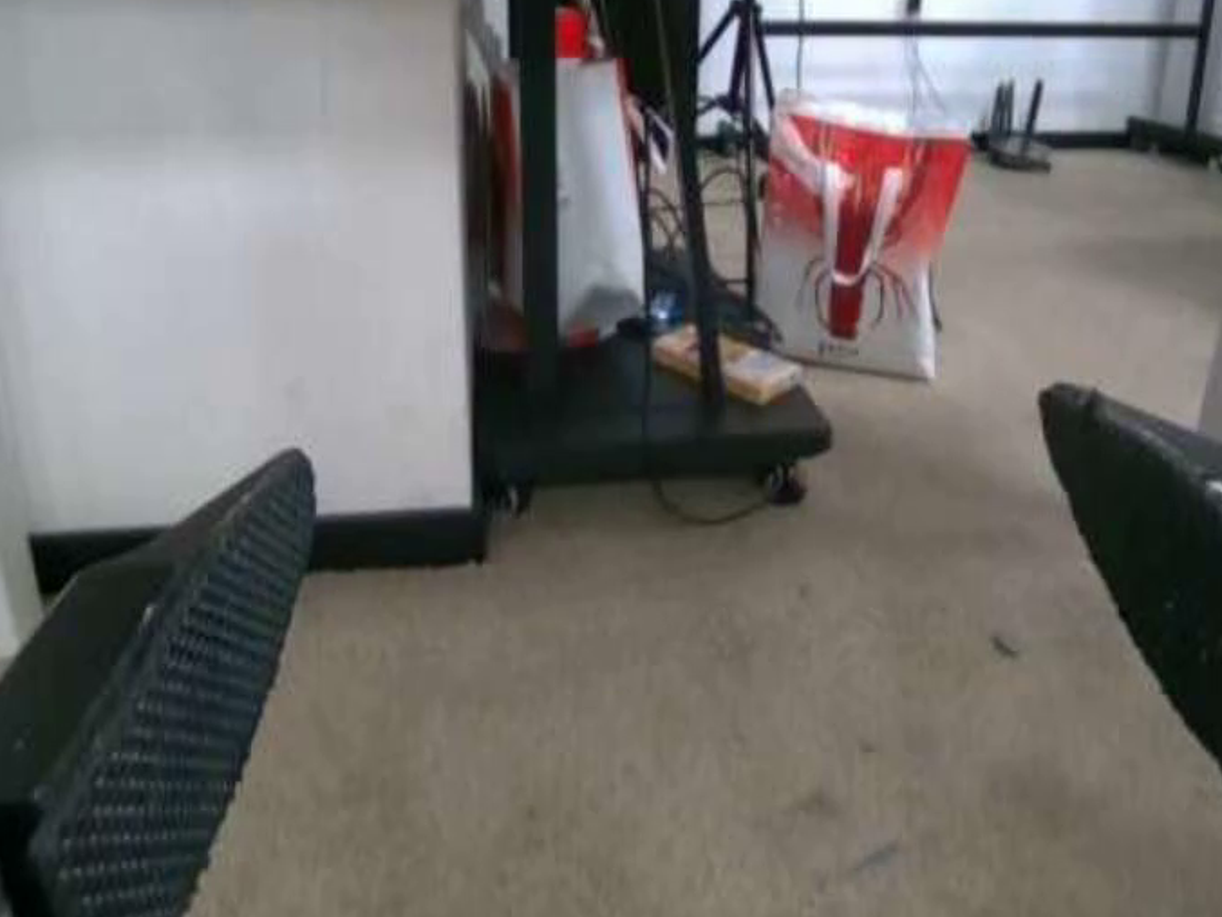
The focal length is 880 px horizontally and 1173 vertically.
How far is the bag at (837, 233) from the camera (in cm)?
128.7
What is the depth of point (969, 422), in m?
1.24
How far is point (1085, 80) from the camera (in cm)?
303.6
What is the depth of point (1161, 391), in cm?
133.0
